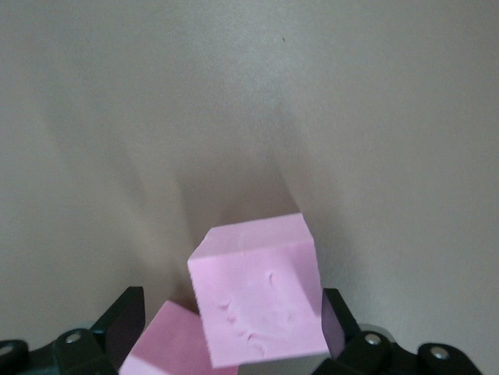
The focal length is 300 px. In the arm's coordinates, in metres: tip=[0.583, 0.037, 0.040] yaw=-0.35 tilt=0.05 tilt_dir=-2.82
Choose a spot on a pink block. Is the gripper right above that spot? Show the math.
Pink block: at (257, 288)
Where the gripper would land: (233, 305)
Offset right in the image ≈ 0.014 m
Offset up in the image ≈ 0.015 m
Image right, in the arm's axes = (cos(yaw), sin(yaw)) = (cos(-0.35), sin(-0.35)) = (0.939, -0.343)
Image up, in the arm's axes = (-sin(yaw), cos(yaw)) = (0.343, 0.939)
Move = offset right × image right + offset up × image up = 0.014 × (0.939, -0.343) + 0.015 × (0.343, 0.939) = (0.018, 0.009) m
New position = tip + move = (0.583, 0.037) + (0.018, 0.009) = (0.601, 0.046) m
Distance to move = √(0.018² + 0.009²) = 0.02012 m
Lined up (within 0.02 m)? 0.02012 ≥ 0.02, so no
